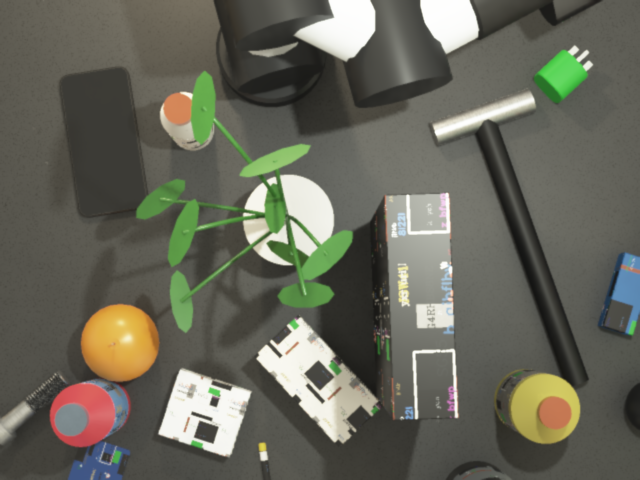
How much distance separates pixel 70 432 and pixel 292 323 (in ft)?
0.813

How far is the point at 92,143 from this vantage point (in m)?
1.293

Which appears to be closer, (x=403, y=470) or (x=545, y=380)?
(x=545, y=380)

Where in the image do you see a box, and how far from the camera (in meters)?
(623, 296), 1.264 meters

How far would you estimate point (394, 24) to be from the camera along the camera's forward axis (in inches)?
40.20

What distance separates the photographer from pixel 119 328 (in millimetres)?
1218

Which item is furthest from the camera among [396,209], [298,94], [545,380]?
[298,94]

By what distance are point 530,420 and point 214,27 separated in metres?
0.535

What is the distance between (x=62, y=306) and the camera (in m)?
1.290

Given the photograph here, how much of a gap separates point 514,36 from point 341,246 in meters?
0.416

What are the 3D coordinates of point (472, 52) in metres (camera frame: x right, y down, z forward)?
(0.165, -0.203, 1.307)

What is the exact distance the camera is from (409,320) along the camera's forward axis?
998 mm

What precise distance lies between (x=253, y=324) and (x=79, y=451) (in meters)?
0.228

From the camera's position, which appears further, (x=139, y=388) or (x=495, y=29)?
(x=139, y=388)

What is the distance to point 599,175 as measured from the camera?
4.263 ft

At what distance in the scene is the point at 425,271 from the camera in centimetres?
100.1

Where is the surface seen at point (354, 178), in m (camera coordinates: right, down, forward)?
(0.037, -0.066, 1.299)

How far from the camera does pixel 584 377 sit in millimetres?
1262
